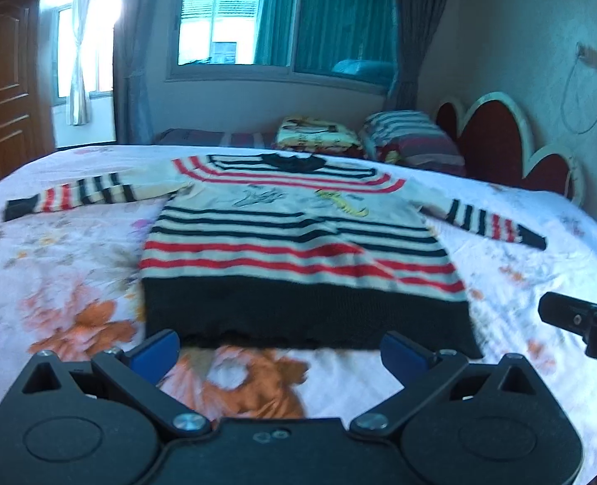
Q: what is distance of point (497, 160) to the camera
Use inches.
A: approximately 58.1 in
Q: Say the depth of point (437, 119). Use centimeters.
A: approximately 206.5 cm
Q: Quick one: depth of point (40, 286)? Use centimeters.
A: approximately 26.5 cm
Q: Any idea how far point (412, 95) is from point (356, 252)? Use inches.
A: approximately 81.9 in
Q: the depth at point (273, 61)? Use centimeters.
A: approximately 194.9 cm
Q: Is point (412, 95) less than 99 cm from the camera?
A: no
